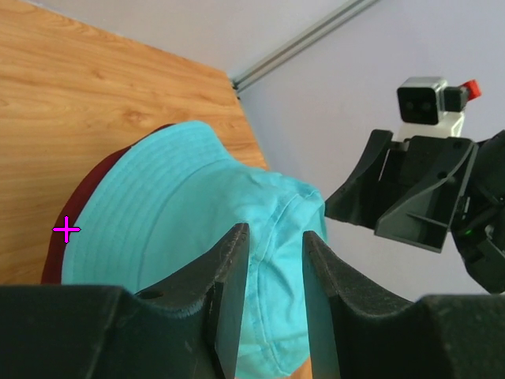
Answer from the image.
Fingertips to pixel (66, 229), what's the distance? I'd put it at 6.6 inches.
